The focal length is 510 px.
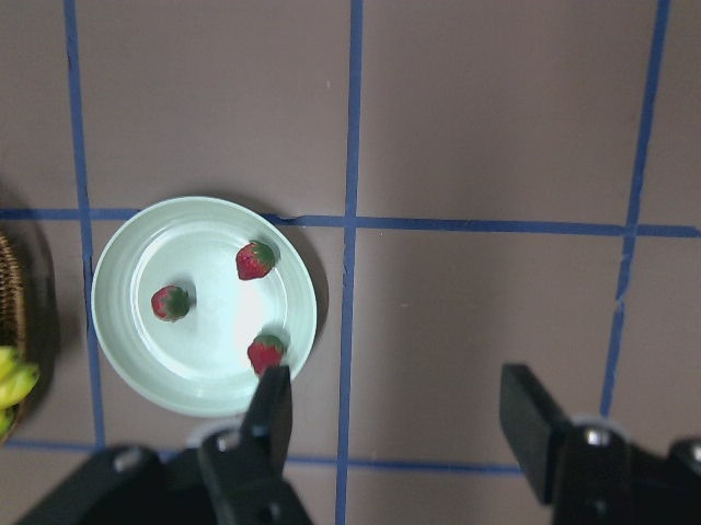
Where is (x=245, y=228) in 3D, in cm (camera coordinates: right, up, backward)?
(-9.7, 2.8, -44.0)

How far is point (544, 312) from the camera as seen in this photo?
0.45 m

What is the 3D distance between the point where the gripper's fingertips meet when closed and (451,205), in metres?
0.30

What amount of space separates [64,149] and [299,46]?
0.23m

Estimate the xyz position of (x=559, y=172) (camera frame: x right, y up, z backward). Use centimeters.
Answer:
(16.8, 7.5, -42.9)

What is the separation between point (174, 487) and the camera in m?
0.10

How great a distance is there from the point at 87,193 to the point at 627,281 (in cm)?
48.0

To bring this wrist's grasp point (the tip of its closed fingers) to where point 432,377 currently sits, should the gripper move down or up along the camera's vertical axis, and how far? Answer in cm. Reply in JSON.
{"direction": "down", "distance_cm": 6.8}

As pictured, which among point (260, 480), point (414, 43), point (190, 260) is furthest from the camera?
point (190, 260)

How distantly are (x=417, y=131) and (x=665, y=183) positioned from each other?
21.1 centimetres

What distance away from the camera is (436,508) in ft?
1.61

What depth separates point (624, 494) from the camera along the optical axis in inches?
3.22

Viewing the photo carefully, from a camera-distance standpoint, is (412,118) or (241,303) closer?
(412,118)

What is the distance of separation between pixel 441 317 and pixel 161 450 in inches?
11.81

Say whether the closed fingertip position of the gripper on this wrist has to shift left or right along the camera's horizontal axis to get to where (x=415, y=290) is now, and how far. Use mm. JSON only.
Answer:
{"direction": "right", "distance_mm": 38}

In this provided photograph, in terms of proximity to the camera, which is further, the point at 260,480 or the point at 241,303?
the point at 241,303

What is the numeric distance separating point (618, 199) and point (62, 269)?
1.624ft

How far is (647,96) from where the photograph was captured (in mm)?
414

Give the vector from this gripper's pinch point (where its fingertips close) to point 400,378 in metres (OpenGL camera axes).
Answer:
(0.026, -0.070, -0.311)

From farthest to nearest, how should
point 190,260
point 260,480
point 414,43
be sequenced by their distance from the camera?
point 190,260 > point 414,43 > point 260,480

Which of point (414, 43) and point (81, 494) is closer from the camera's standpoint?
point (81, 494)

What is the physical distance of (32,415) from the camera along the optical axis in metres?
0.50

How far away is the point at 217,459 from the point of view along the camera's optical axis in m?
0.10

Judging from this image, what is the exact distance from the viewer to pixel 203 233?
1.468 ft

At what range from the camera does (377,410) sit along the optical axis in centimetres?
47.7

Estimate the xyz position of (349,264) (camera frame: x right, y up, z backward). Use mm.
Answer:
(-8, -3, -453)

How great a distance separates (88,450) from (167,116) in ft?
1.09
